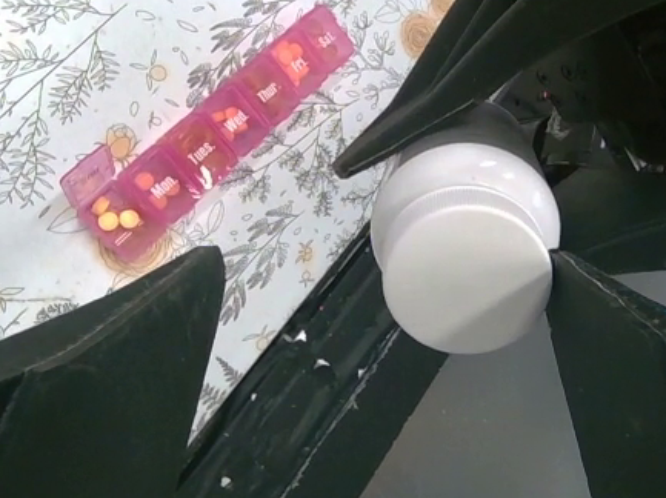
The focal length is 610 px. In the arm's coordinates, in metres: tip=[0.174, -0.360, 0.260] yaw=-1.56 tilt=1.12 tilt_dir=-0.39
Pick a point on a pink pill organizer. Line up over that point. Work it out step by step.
Pink pill organizer: pixel (131, 208)
Spot straight below the gripper: (382, 264)
Error right in the picture ~ 0.001 m
Error up in the picture ~ 0.026 m
Picture right, in the arm's axes = (cos(yaw), sin(yaw)) = (cos(-1.56), sin(-1.56)) = (0.011, -1.000)
Picture up, in the arm's axes = (-sin(yaw), cos(yaw)) = (1.000, 0.011)
Move = error right * picture right + error up * picture up = 0.001 * (0.011, -1.000) + 0.026 * (1.000, 0.011) = (0.026, -0.001) m
Target = tip + move = (0.174, -0.360) + (0.026, -0.001) = (0.200, -0.361) m
Distance to move = sqrt(0.026**2 + (-0.001)**2) = 0.026 m
Lined up already (within 0.02 m)? 0.026 >= 0.02, so no
